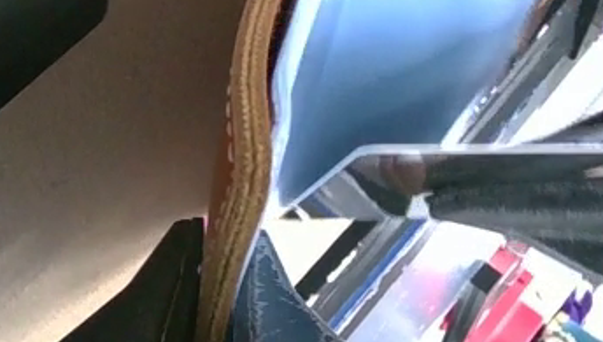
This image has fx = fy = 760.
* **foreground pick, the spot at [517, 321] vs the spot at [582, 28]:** spot at [582, 28]
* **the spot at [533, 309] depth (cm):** 111.1
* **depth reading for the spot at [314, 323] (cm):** 9.4
